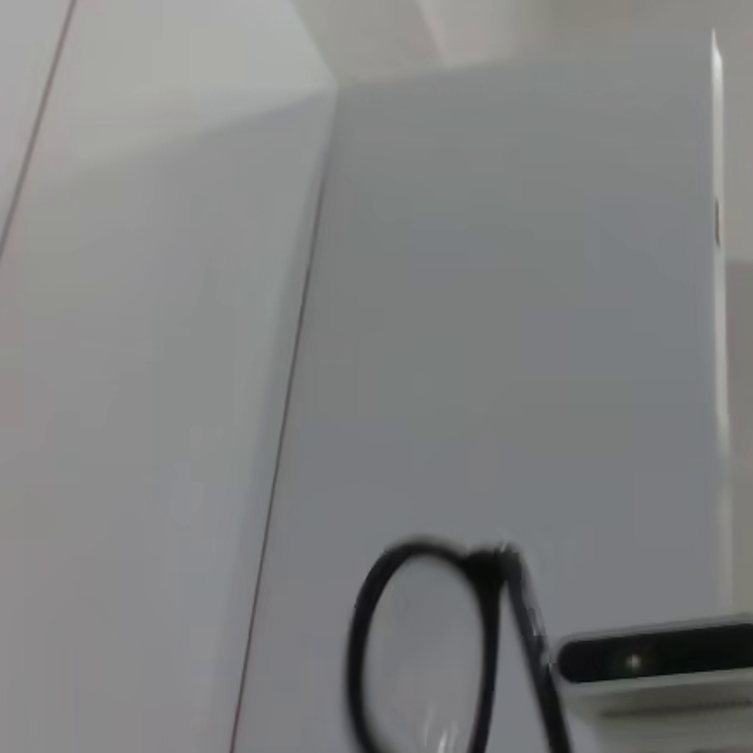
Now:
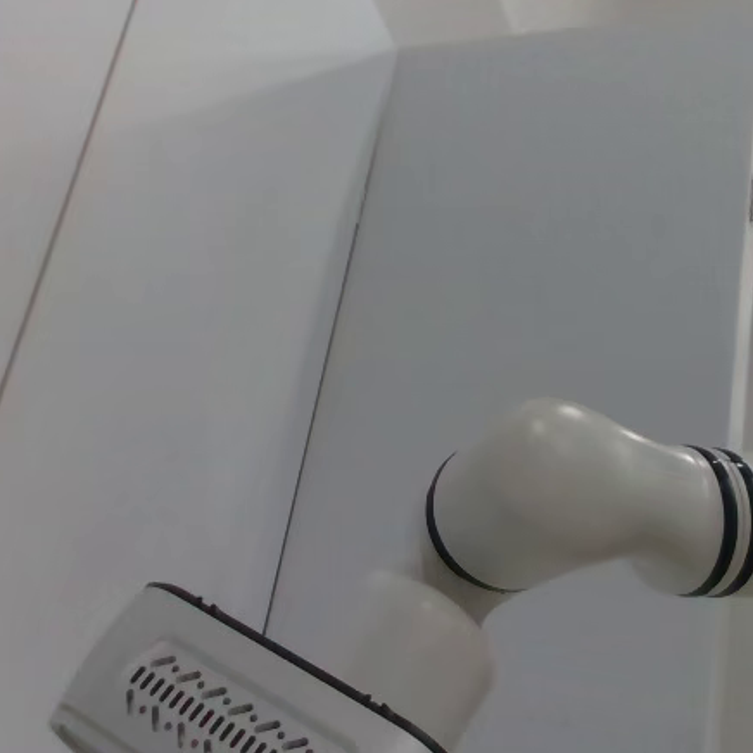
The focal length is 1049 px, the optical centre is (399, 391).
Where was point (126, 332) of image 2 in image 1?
[70, 403]
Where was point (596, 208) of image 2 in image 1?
[558, 240]
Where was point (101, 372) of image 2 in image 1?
[44, 449]
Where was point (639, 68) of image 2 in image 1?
[590, 94]
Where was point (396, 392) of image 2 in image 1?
[362, 446]
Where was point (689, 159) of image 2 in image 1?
[650, 185]
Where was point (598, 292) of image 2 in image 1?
[568, 327]
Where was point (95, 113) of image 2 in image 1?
[24, 166]
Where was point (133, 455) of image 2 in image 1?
[85, 537]
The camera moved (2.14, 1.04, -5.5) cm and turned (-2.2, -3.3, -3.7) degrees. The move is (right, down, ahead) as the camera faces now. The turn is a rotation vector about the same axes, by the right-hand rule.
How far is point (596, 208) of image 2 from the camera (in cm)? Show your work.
Same point in image 1: (558, 240)
Lens distortion: small
Without the rotation = (558, 240) rotated by (2.2, 3.3, 3.7) degrees = (633, 210)
Parallax in x = 633 − 596 = 37 px
Pixels from centre = 633 − 399 = 234 px
Depth = (focal length × move right − pixels from centre × move ahead) ÷ parallax = (1049 × 2.14 − 234 × (-5.5)) ÷ 37 = (2244.86 − (-1287)) ÷ 37 = 3531.86 ÷ 37 = 95.5 cm
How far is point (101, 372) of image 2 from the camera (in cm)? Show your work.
Same point in image 1: (44, 449)
Lens distortion: small
Without the rotation = (44, 449) rotated by (2.2, 3.3, 3.7) degrees = (109, 387)
Parallax in y = 387 − 372 = 15 px
Pixels from centre = 387 − 391 = -4 px
Depth = (focal length × move down − pixels from centre × move ahead) ÷ parallax = (1049 × 1.04 − (-4) × (-5.5)) ÷ 15 = (1090.96 − 22) ÷ 15 = 1068.96 ÷ 15 = 71.3 cm
